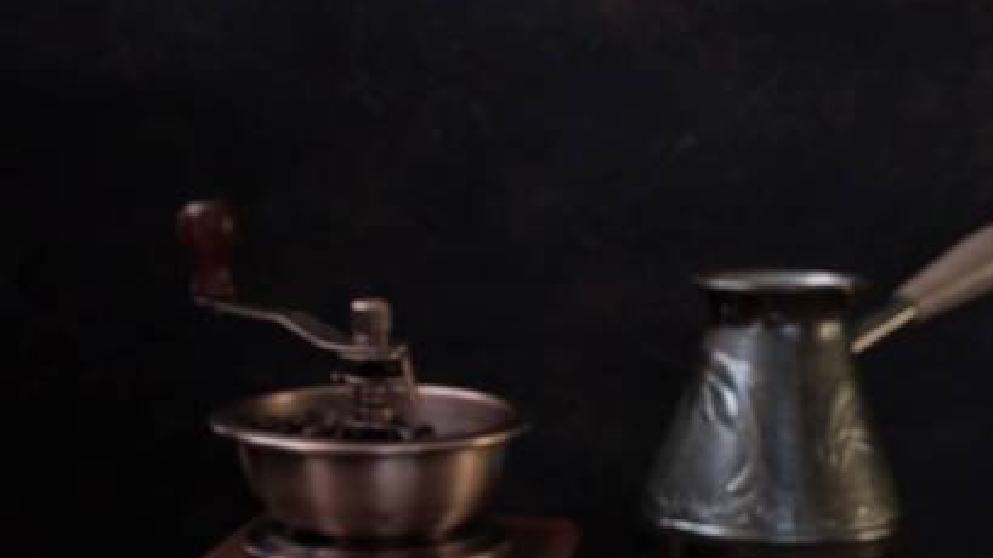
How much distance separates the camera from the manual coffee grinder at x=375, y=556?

0.872 metres

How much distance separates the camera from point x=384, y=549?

0.875 metres

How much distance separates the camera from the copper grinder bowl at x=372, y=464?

0.849 metres

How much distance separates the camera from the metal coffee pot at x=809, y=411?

0.964 metres

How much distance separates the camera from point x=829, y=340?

0.967 metres

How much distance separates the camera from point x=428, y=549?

0.880 metres

